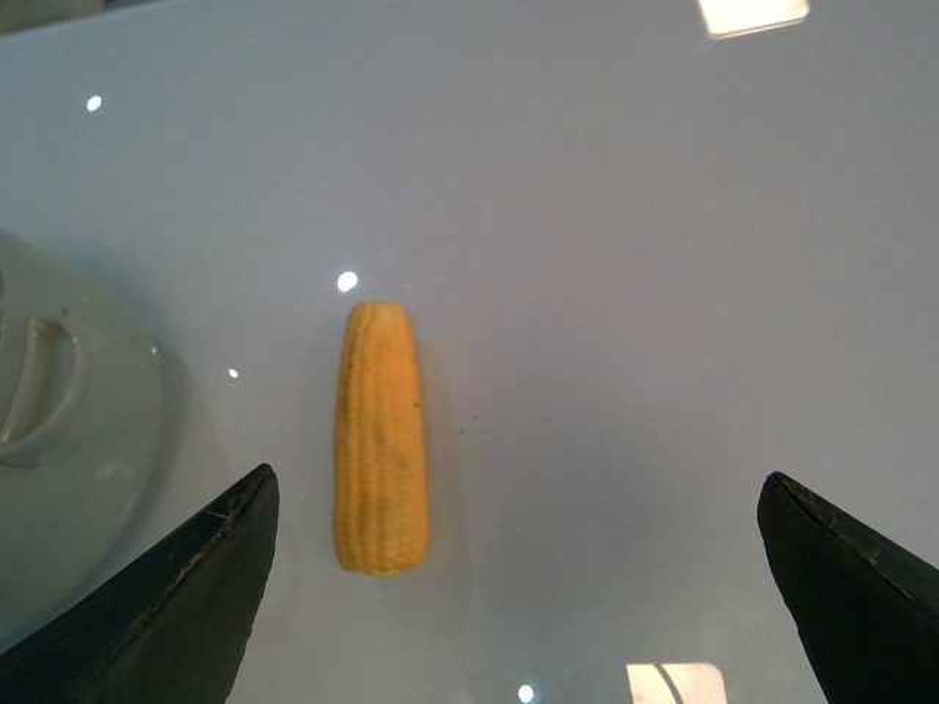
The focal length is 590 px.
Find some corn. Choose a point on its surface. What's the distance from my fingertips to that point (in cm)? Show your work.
Where the fingertips would meet: pixel (515, 490), depth ≈ 10.0 cm
Corn: pixel (382, 437), depth ≈ 30.5 cm
Forward = object depth − fingertip depth = 30.5 − 10.0 = 20.5 cm
Right of the fingertips ≈ -5.4 cm
Down from the fingertips ≈ 1.9 cm
Straight-line distance = √(forward² + right² + down²) = √(20.5² + (-5.4)² + 1.9²) = 21.3 cm
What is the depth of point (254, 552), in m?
0.090
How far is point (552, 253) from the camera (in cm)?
39.1
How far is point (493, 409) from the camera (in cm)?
35.4
